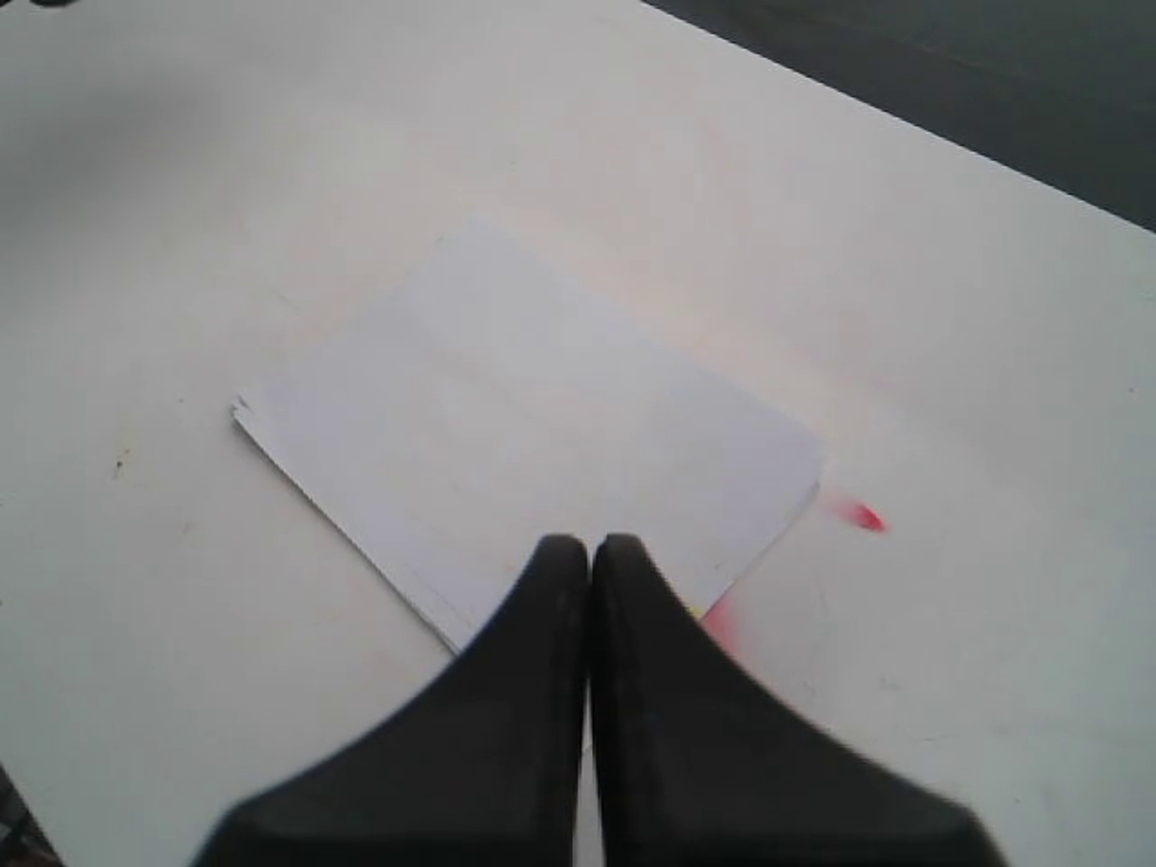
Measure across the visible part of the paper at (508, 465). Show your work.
Real span ≈ 22.4 cm
Edges: (392, 582), (641, 333)
Span in pixels = √((641 − 392)² + (582 − 333)²) = 352 px
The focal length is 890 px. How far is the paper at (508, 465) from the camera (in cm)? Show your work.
Depth = focal length × real span / span in pixels = 890 × 22.4 / 352 = 56.6 cm
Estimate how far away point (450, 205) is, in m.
0.680
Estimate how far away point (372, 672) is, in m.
0.482
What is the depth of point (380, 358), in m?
0.601
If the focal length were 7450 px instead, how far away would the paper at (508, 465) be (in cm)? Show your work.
Depth = focal length × real span / span in pixels = 7450 × 22.4 / 352 = 474.1 cm
